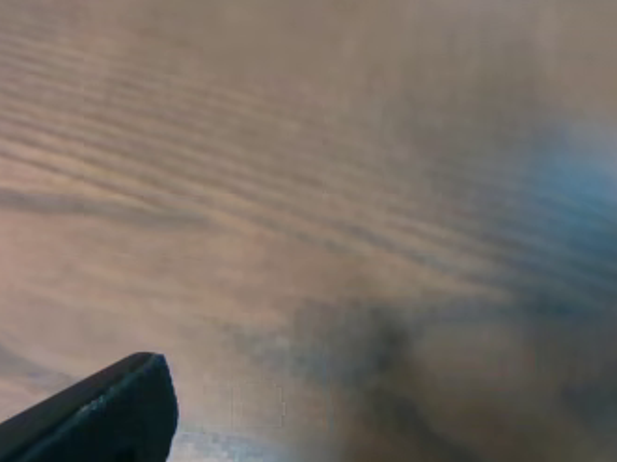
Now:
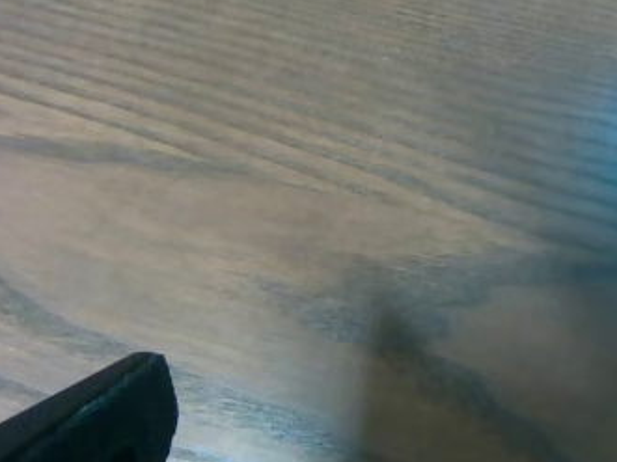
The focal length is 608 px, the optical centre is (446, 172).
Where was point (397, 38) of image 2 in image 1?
[345, 100]
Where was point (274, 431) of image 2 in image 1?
[229, 460]
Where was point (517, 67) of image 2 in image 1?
[451, 128]
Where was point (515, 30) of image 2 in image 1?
[450, 94]
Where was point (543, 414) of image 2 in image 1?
[470, 437]
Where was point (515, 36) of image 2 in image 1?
[450, 99]
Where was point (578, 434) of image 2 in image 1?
[501, 455]
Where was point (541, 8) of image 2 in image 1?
[473, 74]
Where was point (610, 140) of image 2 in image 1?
[532, 193]
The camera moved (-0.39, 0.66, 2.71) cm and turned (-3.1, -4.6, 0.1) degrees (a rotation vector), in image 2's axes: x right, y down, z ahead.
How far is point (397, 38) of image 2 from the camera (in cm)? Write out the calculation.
Same point in image 1: (345, 100)
Lens distortion: small
Without the rotation = (345, 100) rotated by (3.1, 4.6, -0.1) degrees = (394, 67)
Shift in y = 67 - 38 = 29 px
Pixels from centre = 67 - 172 = -105 px
Depth = (focal length * move down - pixels from centre * move ahead) / shift = (608 * 0.66 - (-105) * 2.71) / 29 = (401.28 - (-284.55)) / 29 = 685.83 / 29 = 23.6 cm
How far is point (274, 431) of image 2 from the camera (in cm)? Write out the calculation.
Same point in image 1: (229, 460)
Lens distortion: small
Without the rotation = (229, 460) rotated by (3.1, 4.6, -0.1) degrees = (287, 415)
Shift in y = 415 - 431 = -16 px
Pixels from centre = 415 - 172 = 243 px
Depth = (focal length * move down - pixels from centre * move ahead) / shift = (608 * 0.66 - 243 * 2.71) / (-16) = (401.28 - 658.53) / (-16) = -257.25 / (-16) = 16.1 cm
